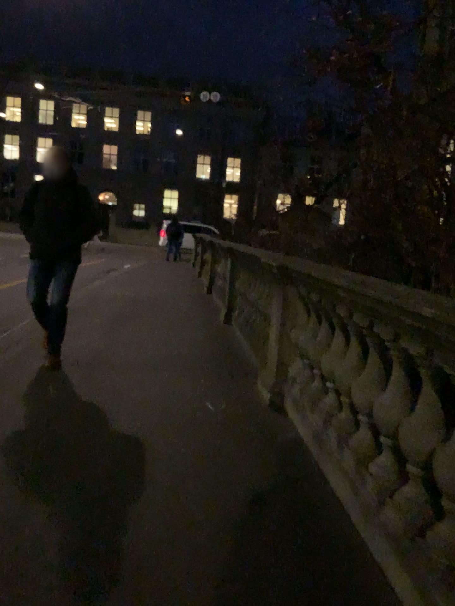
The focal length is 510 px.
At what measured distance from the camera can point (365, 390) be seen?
8.13ft

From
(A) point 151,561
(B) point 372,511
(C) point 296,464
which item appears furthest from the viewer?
(C) point 296,464

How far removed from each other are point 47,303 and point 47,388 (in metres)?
0.87

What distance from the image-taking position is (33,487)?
2.41m

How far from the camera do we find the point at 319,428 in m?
2.97

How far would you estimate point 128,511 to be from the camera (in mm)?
2260

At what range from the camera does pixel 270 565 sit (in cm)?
194

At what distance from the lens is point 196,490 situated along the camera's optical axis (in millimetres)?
2469

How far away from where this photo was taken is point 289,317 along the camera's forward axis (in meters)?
3.87

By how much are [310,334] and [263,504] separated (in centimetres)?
135

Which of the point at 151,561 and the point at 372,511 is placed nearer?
the point at 151,561

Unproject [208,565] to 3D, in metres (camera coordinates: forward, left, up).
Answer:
(1.92, 0.07, -1.02)

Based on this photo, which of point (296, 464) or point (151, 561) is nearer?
point (151, 561)

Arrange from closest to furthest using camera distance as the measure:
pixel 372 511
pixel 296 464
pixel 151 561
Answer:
pixel 151 561, pixel 372 511, pixel 296 464

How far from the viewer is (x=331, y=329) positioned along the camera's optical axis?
10.4ft

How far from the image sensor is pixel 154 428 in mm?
3182

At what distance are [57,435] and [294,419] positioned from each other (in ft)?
4.78

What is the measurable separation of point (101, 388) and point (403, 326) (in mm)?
2606

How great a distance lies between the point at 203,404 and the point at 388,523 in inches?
73.5

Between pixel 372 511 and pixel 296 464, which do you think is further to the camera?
pixel 296 464

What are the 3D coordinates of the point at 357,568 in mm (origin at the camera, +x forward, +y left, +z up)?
(1960, -506, -1049)

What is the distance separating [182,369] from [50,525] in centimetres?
243

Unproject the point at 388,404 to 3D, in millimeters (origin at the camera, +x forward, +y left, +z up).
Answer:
(2174, -693, -464)
